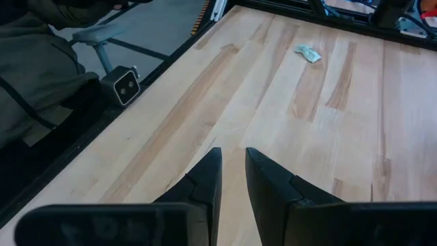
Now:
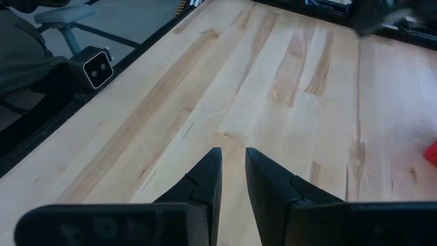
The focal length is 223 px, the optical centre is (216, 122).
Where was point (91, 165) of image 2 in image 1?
[121, 178]
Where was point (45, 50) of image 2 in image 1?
[77, 67]
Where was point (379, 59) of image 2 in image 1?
[406, 69]
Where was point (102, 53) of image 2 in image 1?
[130, 72]
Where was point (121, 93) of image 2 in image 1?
[147, 109]
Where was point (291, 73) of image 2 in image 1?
[312, 86]
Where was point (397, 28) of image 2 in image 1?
[424, 36]
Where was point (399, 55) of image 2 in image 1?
[428, 64]
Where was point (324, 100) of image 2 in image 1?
[346, 114]
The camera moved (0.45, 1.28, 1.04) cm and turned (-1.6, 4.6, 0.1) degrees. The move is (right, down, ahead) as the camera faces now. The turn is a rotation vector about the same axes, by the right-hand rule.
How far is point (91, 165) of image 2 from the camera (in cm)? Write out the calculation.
Match in image 1: (121, 178)
Lens distortion: small
Corrected for the turn = (121, 178) rotated by (1.6, -4.6, -0.1) degrees = (100, 174)
Shift in x = 100 - 91 = 9 px, too small to triangulate
Depth by eye ≈ 26.0 cm
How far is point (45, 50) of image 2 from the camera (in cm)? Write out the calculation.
Match in image 1: (77, 67)
Lens distortion: small
Corrected for the turn = (77, 67) rotated by (1.6, -4.6, -0.1) degrees = (49, 57)
Shift in y = 57 - 50 = 7 px, too small to triangulate
Depth by eye ≈ 56.8 cm
